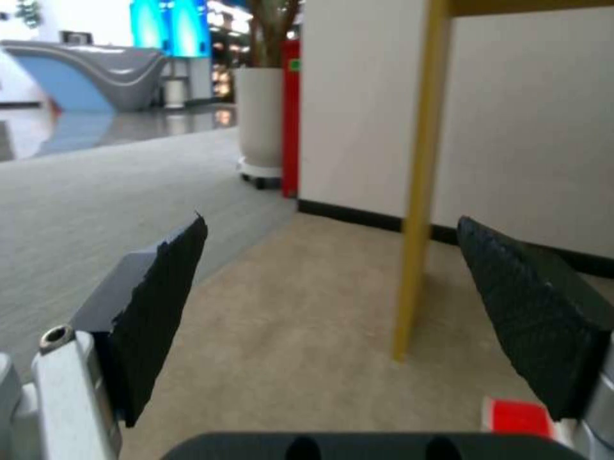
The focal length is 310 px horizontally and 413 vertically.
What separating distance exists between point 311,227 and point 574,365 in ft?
3.709

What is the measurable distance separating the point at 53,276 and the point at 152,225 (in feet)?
1.126

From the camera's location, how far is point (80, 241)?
0.996 meters

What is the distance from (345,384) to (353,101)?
0.836 m

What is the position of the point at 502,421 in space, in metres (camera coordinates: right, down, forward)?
(0.292, 0.222, 0.467)

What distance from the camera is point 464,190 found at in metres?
1.087

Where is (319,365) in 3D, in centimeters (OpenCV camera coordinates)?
(2.1, 20.5, 61.4)

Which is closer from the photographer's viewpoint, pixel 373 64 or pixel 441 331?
pixel 441 331

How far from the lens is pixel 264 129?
5.225 ft

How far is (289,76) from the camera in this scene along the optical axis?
4.614 feet

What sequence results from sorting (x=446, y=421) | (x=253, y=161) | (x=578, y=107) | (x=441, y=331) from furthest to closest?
1. (x=253, y=161)
2. (x=578, y=107)
3. (x=441, y=331)
4. (x=446, y=421)

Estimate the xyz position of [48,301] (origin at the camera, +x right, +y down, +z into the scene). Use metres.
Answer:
(-0.619, 0.135, 0.736)

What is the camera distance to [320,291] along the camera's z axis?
32.68 inches

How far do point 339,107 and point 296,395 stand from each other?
2.879ft

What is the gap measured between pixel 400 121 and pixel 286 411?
87.0cm

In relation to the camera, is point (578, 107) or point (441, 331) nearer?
point (441, 331)

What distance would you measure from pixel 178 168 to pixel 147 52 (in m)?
4.275

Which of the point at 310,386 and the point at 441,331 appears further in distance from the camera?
the point at 441,331

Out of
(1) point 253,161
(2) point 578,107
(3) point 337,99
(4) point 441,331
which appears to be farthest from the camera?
(1) point 253,161

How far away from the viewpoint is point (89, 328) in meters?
0.073

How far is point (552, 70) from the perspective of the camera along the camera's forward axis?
91.3 centimetres

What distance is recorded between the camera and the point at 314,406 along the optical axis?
537mm

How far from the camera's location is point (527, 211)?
100.7cm
